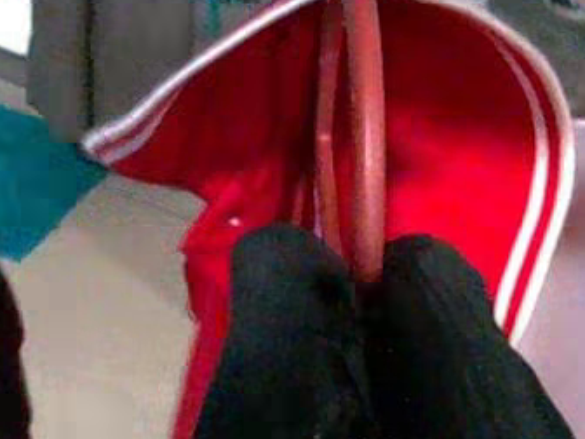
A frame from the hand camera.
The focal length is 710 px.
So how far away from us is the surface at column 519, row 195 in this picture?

About 13.3 cm.

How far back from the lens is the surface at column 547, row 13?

About 62.5 cm.

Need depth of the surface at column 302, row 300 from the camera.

About 7.4 cm.

